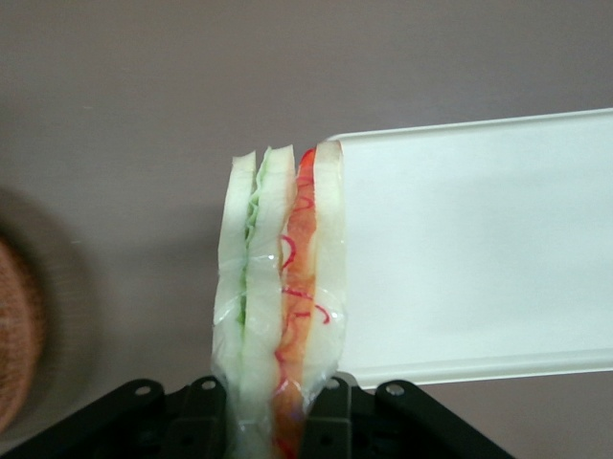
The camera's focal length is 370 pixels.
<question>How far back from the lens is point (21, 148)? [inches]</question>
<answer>It's 15.2 inches away.</answer>
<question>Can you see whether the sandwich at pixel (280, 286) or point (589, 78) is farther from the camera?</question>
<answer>point (589, 78)</answer>
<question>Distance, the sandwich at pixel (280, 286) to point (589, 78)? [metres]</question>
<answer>About 0.402 metres apart.</answer>
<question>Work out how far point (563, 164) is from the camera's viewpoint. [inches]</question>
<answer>Close to 14.5 inches.</answer>
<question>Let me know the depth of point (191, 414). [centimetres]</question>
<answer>Approximately 9.7 centimetres.</answer>
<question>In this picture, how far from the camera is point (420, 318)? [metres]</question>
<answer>Close to 0.390 metres.</answer>
